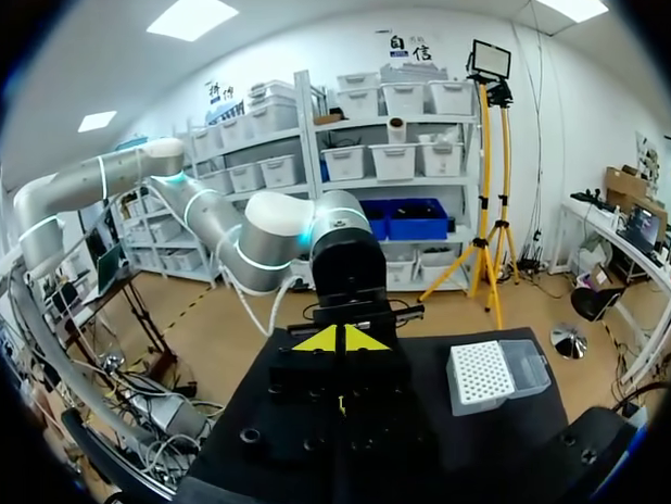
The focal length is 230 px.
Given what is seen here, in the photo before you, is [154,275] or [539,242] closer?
[539,242]

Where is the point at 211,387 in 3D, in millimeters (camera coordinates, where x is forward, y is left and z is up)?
(1159, 827, -900)

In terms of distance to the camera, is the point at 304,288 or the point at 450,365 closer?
the point at 450,365

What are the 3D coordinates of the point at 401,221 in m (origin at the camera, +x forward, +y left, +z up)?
(1.448, -0.429, 0.202)

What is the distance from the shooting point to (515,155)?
1.457 meters

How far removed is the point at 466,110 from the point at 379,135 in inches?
30.00

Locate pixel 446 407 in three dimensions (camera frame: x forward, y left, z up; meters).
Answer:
(0.309, -0.199, -0.287)

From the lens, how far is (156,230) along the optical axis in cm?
227.7

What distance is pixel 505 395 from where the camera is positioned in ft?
0.797

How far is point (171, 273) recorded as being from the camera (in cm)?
253.8

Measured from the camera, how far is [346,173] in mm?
1509

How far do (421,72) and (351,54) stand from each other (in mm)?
639

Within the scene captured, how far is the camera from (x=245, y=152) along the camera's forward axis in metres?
2.046

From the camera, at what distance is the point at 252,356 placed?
4.652ft

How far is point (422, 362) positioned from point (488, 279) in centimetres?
181.2

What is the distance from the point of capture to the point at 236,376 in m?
1.258

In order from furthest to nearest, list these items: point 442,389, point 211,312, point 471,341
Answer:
point 211,312 → point 471,341 → point 442,389

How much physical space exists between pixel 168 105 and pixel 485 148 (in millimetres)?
3620

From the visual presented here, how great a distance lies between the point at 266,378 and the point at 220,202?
1.262 feet

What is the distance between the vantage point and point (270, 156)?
2.008m

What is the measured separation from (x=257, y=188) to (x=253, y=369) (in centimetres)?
159.3

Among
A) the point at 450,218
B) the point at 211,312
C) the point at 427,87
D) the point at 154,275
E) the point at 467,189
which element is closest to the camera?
the point at 427,87
